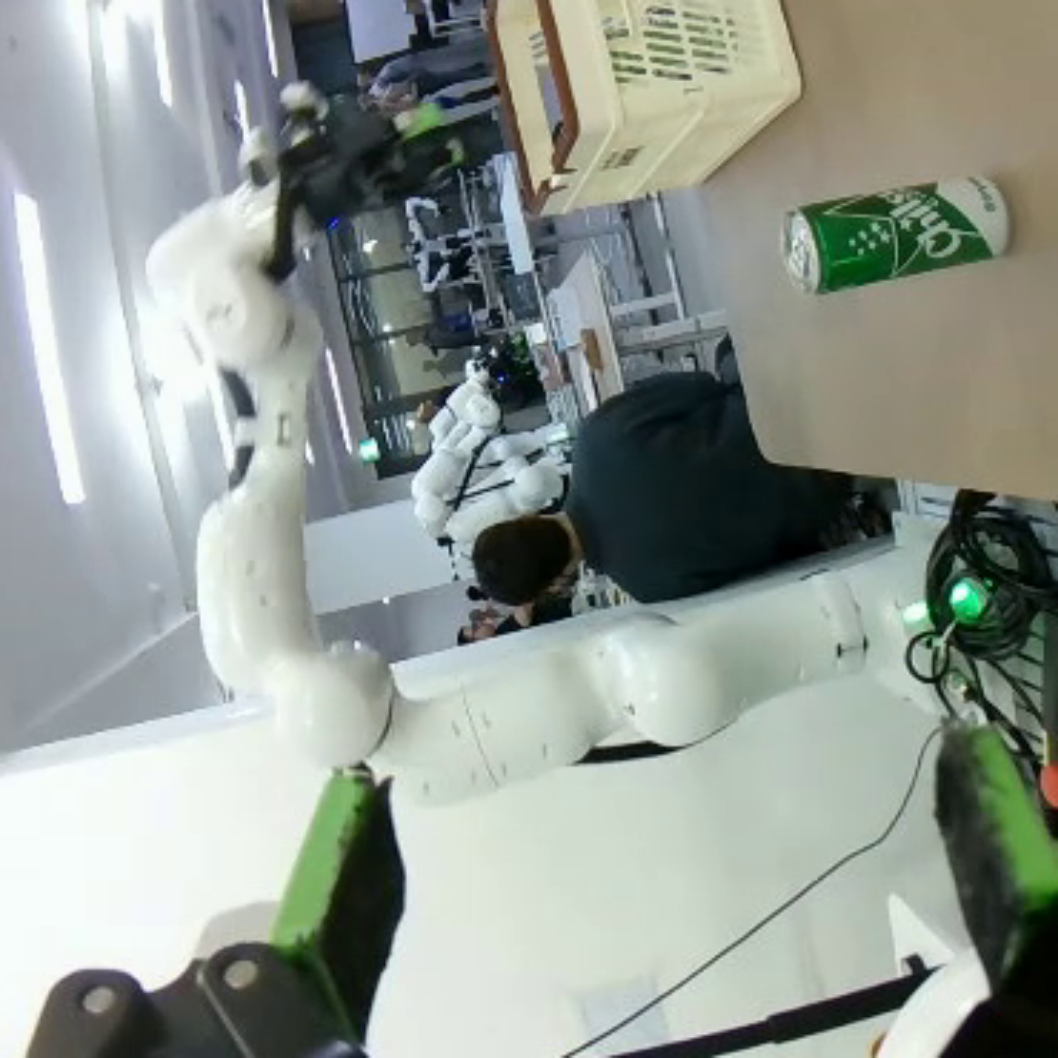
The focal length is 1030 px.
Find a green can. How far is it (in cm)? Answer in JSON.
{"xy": [847, 241], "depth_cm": 57.5}
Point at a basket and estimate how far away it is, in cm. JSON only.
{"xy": [639, 32], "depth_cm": 78.4}
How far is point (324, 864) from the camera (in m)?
0.118
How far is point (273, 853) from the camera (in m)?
1.979
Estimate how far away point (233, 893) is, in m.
1.982
